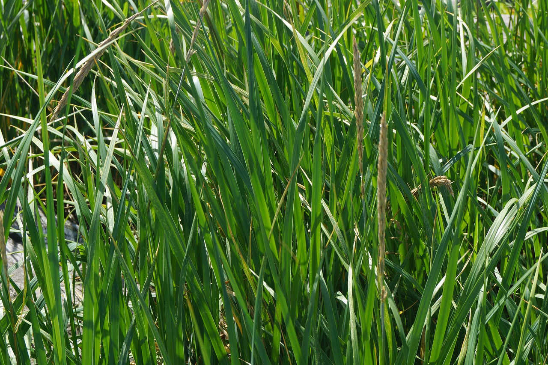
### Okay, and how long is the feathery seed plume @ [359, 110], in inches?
Approximately 6.9 inches

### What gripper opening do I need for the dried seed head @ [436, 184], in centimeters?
Approximately 1.6 centimeters

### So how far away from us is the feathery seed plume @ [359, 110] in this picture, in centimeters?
Approximately 80.8 centimeters

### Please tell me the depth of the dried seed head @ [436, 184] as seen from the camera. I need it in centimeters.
Approximately 109.8 centimeters

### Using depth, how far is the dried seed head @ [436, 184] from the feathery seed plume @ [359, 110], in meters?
Approximately 0.337 meters

